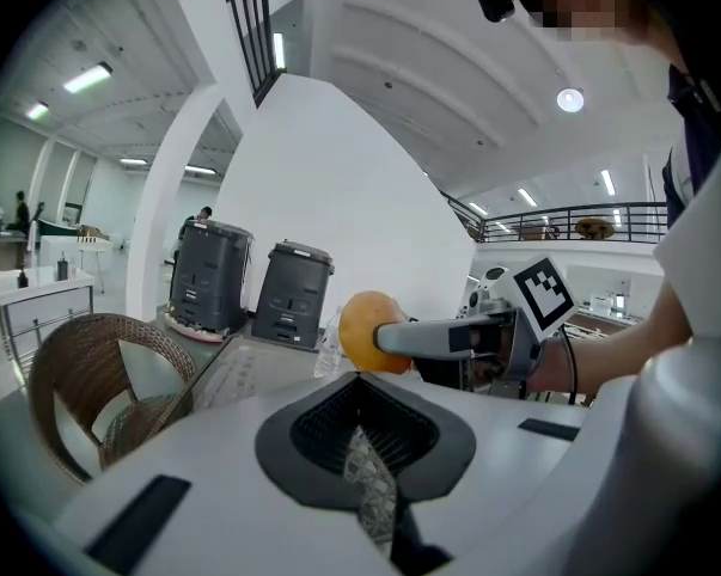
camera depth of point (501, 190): 5.192m
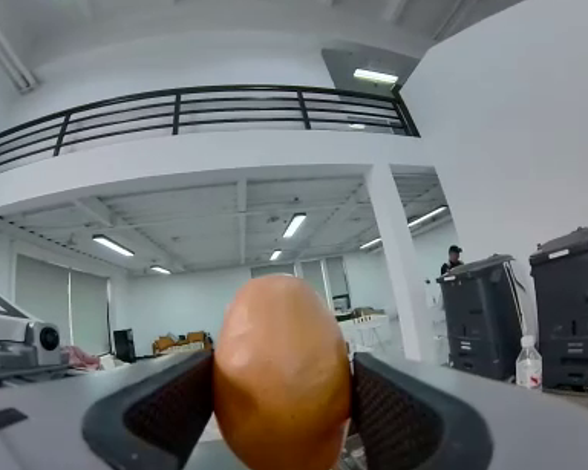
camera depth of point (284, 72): 2.813m
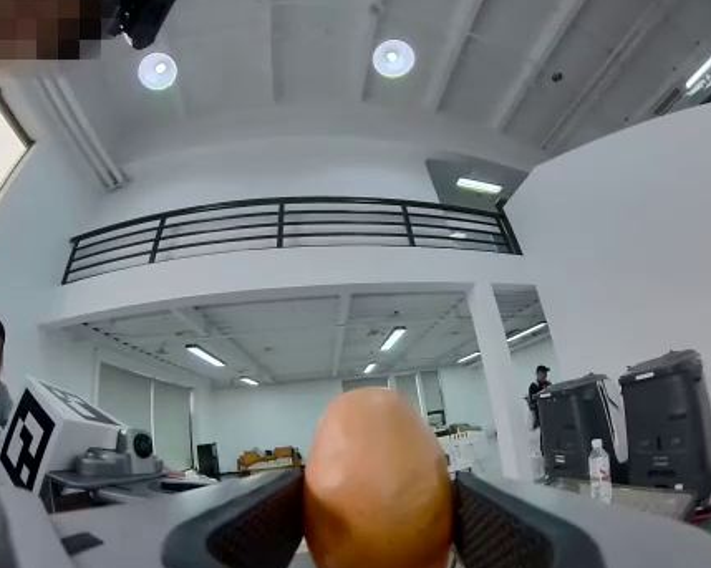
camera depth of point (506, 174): 4.359m
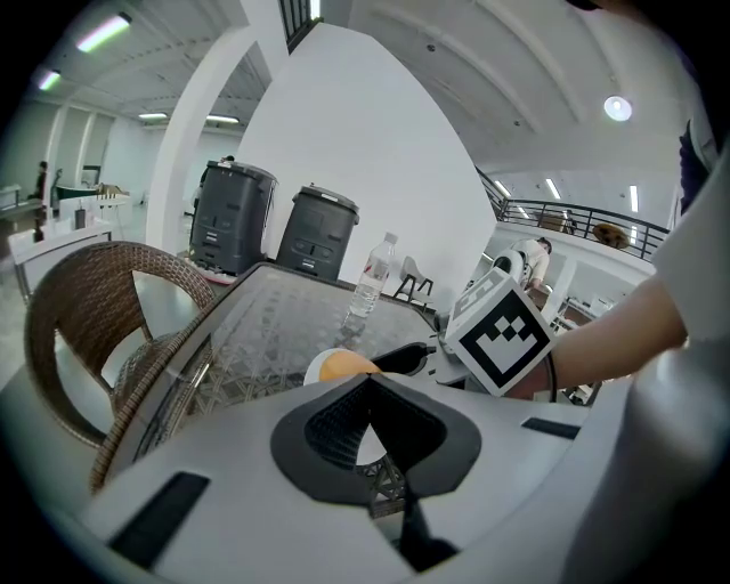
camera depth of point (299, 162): 1.603m
